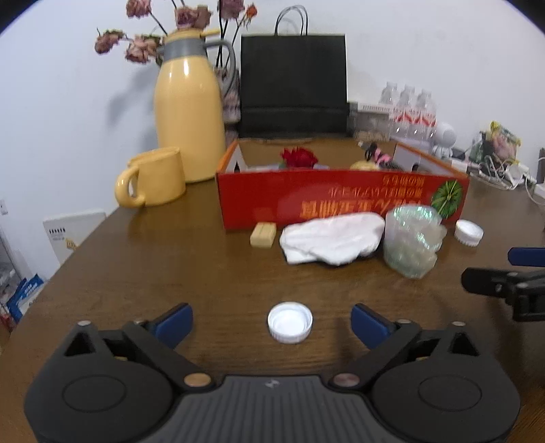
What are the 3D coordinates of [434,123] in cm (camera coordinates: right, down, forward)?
(49.0, -37.3, 59.0)

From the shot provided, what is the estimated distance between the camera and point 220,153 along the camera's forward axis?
474 millimetres

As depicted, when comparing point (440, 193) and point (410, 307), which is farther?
point (440, 193)

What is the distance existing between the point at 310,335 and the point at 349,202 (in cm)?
16.5

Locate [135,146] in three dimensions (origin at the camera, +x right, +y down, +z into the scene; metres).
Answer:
(-0.440, -0.319, 0.678)

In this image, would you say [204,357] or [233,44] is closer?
[204,357]

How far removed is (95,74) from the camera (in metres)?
0.529

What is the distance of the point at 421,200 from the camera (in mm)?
274

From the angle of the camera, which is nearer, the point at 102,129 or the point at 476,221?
the point at 476,221

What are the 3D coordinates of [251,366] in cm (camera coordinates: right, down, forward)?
(-1.3, 7.6, 14.7)

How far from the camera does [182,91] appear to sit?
0.375 metres

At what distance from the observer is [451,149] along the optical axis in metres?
0.656

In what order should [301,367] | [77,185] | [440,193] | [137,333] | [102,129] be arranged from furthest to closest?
1. [77,185]
2. [102,129]
3. [440,193]
4. [301,367]
5. [137,333]

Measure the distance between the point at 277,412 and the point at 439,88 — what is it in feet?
3.042

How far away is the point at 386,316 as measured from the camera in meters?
0.175

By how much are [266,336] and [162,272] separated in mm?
128

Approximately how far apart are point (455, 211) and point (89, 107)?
1017 millimetres

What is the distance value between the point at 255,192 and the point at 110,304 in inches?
7.23

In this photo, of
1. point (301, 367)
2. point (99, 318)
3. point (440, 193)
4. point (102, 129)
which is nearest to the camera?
point (301, 367)

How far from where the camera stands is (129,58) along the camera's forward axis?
0.361 meters

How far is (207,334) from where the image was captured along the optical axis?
17.0cm

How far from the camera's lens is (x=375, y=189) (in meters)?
0.265

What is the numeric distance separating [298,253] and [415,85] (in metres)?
0.739
